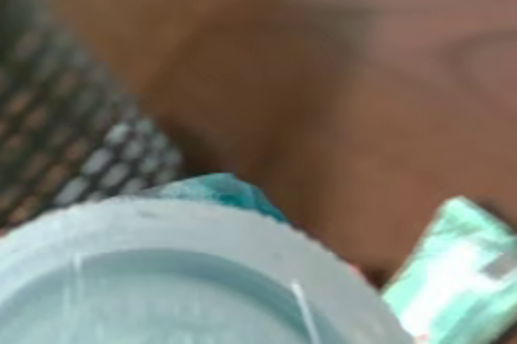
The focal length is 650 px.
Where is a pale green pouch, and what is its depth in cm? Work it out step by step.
Pixel: (476, 277)
Opposite edges: (425, 234), (509, 324)
Size in pixels = √((509 - 425)² + (324 - 234)²) = 123 px
Real size ≈ 6.8 cm
Distance from the camera = focal length × real size / size in pixels = 650 × 6.8 / 123 = 35.9 cm
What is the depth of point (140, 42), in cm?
94.7
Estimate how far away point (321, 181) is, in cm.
52.9
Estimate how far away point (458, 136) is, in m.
0.455
